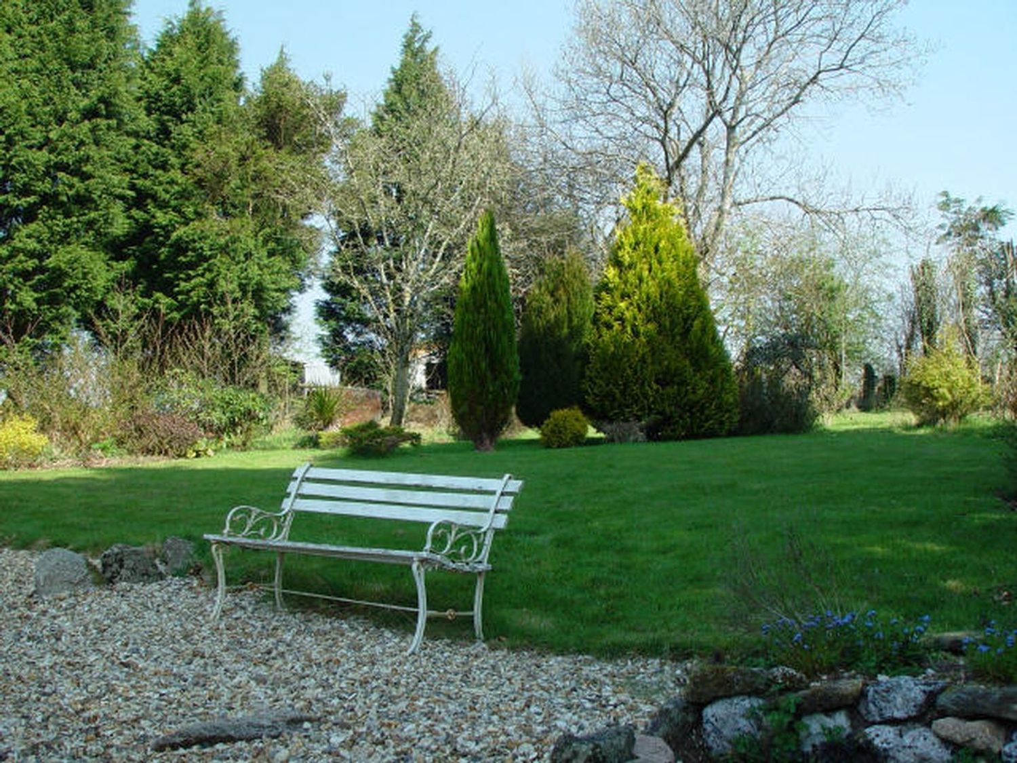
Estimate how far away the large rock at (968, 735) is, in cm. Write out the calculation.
Endpoints: (930, 728), (1005, 740)
Physical size ≈ 22.0 cm
Apparent size = √((1005 - 930)² + (740 - 728)²) = 76 px
Focal length ≈ 910 px
Distance = focal length × physical size / apparent size = 910 × 22.0 / 76 = 263.4 cm
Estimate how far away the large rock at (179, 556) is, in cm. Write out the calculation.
Endpoints: (177, 536), (177, 575)
Physical size ≈ 28.8 cm
Apparent size = 575 - 536 = 39 px
Distance = focal length × physical size / apparent size = 910 × 28.8 / 39 = 672.0 cm
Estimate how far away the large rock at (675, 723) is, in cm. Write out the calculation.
Endpoints: (681, 696), (654, 736)
Physical size ≈ 16.6 cm
Apparent size = √((681 - 654)² + (736 - 696)²) = 48 px
Distance = focal length × physical size / apparent size = 910 × 16.6 / 48 = 314.7 cm
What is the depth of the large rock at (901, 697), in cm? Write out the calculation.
Endpoints: (862, 695), (942, 689)
Physical size ≈ 25.2 cm
Apparent size = √((942 - 862)² + (695 - 689)²) = 80 px
Distance = focal length × physical size / apparent size = 910 × 25.2 / 80 = 286.6 cm
